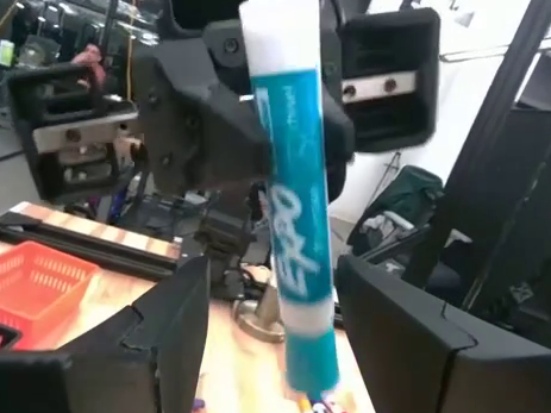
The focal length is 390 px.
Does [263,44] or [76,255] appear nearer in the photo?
[263,44]

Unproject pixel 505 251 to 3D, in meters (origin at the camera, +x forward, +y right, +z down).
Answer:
(2.469, 1.396, 0.277)

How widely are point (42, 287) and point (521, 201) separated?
2683 mm

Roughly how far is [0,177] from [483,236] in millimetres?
3697

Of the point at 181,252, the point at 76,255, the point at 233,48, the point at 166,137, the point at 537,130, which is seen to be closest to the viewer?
the point at 166,137

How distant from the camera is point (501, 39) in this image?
3.761 m

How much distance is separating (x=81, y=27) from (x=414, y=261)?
14.621 feet

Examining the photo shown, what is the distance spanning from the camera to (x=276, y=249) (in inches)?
4.31

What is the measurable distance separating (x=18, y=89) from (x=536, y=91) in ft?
15.340

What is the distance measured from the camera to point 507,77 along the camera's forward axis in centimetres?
63.9

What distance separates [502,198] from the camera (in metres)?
2.621

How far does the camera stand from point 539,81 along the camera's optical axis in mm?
3884

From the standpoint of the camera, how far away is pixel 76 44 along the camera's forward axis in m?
3.925

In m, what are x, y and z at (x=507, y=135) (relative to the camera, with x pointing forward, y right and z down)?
(2.752, 1.570, -0.485)

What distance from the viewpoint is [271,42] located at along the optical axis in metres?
0.089

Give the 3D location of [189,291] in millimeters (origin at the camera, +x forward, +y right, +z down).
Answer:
(80, -18, 18)

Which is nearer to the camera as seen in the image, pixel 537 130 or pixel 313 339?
pixel 313 339

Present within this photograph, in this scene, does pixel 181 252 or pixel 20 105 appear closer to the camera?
pixel 20 105

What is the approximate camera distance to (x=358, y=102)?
7.65 inches

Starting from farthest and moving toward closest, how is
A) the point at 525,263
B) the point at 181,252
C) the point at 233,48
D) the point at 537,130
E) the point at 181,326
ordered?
the point at 537,130 > the point at 525,263 > the point at 181,252 > the point at 233,48 > the point at 181,326

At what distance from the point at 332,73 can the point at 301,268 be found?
0.300 ft

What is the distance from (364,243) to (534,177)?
107.2 cm

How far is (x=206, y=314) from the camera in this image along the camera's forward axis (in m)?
0.096
